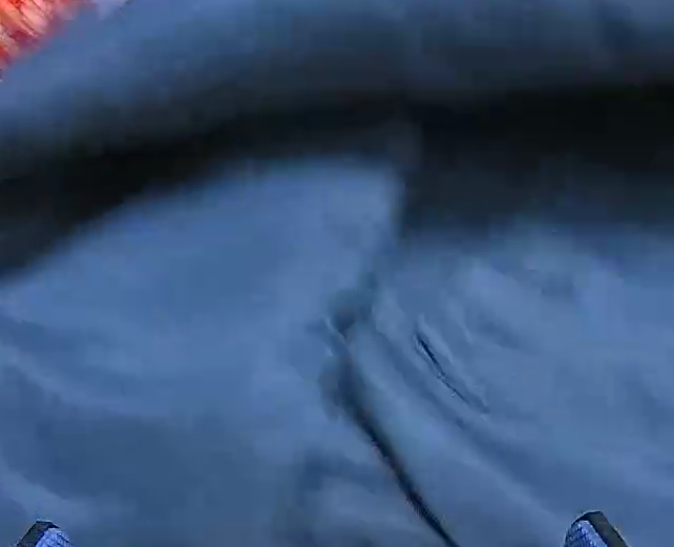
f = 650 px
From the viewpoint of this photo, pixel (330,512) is 156 millimetres away.
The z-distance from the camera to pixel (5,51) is 215 millimetres.
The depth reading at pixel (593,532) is 94 millimetres.
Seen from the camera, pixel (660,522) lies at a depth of 148 millimetres.
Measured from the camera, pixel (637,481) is 152 millimetres away.
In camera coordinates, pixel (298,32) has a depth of 148 millimetres.
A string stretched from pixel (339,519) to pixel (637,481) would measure 80 millimetres.
